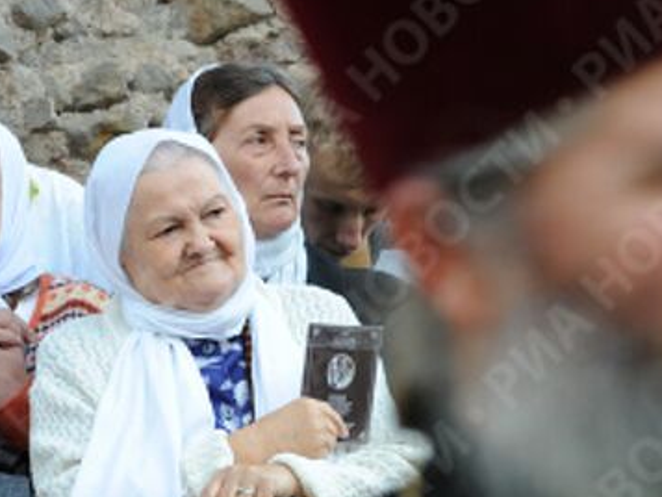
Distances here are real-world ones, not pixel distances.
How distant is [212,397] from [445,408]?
2925 mm

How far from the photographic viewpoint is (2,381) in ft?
17.0

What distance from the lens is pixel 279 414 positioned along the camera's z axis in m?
4.75

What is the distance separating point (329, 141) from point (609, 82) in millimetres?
3488

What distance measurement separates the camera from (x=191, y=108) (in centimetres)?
615

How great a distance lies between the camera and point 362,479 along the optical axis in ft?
15.3

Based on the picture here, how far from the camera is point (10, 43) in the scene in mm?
7790

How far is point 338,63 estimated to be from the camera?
2.16m

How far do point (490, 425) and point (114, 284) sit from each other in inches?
127

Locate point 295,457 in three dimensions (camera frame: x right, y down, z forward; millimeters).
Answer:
(-63, 374, 4615)

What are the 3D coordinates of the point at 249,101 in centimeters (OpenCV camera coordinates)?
(-19, -35, 608)

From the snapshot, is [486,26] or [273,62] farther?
[273,62]

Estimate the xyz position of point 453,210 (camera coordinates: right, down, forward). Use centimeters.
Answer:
(10, -3, 206)

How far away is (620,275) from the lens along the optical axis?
1.92 metres

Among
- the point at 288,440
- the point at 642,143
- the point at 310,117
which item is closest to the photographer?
the point at 642,143

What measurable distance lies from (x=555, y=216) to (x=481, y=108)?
0.13 m

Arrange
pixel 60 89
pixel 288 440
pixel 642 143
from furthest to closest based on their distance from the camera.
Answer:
1. pixel 60 89
2. pixel 288 440
3. pixel 642 143

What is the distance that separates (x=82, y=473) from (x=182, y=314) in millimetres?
453

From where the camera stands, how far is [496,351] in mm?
2037

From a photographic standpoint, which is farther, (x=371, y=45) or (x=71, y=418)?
(x=71, y=418)

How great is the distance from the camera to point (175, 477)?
4775 mm

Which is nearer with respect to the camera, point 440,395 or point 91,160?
point 440,395

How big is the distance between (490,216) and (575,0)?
0.59 feet
